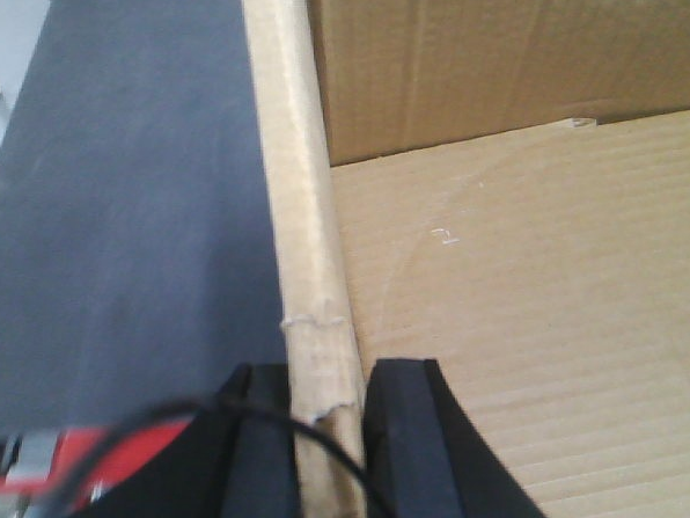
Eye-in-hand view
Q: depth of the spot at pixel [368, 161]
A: 13.5 in
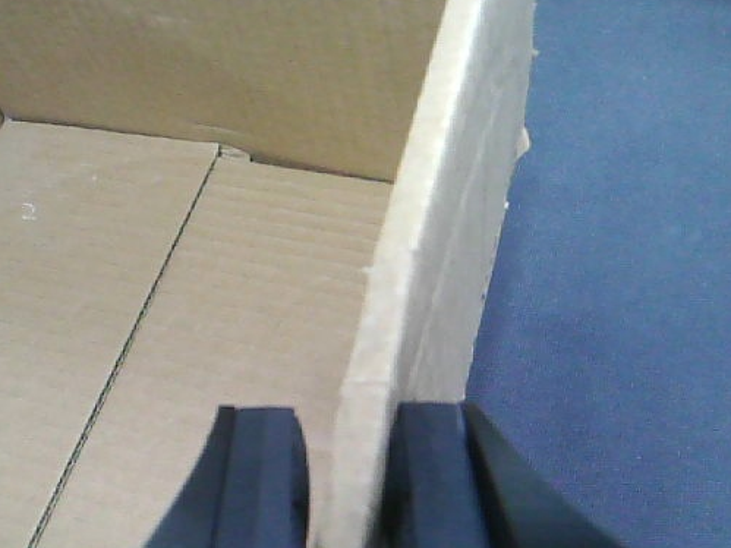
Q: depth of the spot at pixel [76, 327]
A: 13.1 in
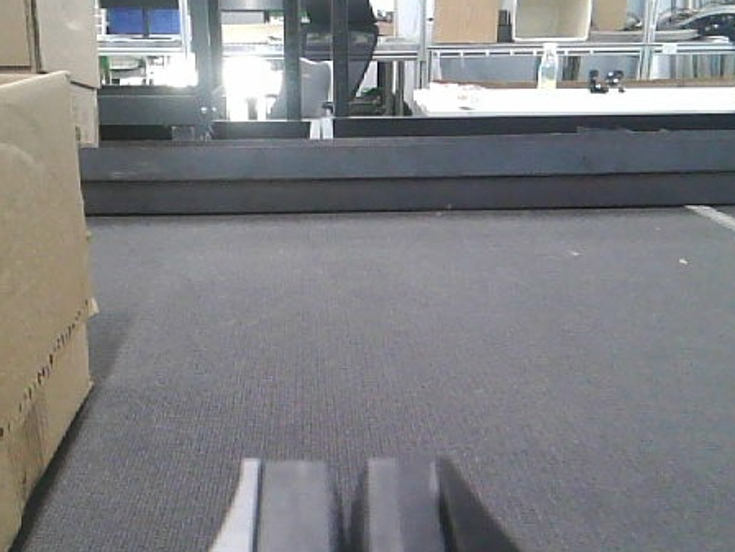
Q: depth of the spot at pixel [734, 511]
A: 15.5 in
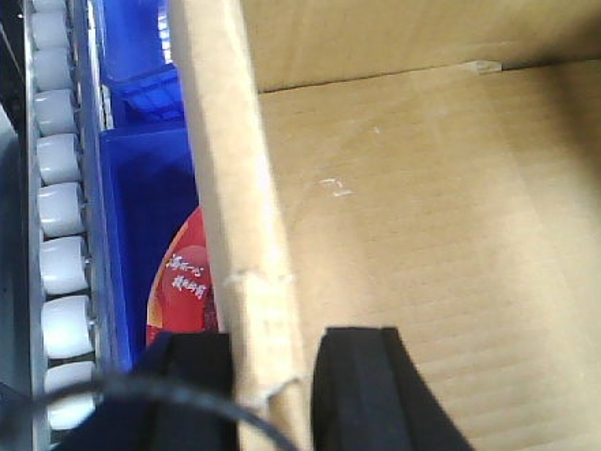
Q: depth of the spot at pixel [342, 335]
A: 4.1 in
